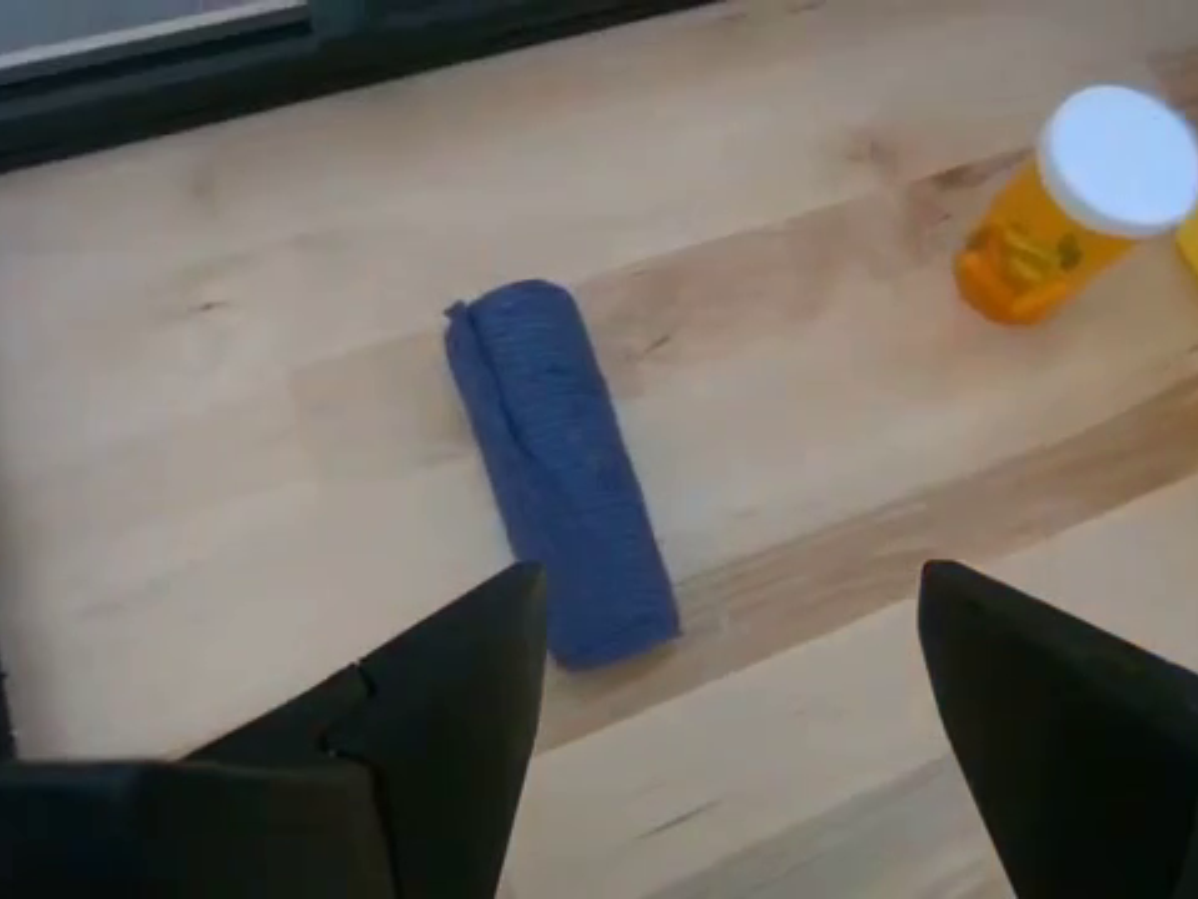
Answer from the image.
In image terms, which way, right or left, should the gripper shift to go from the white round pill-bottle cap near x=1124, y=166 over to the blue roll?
Left

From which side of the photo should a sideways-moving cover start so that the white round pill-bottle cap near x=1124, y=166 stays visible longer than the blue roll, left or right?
Left

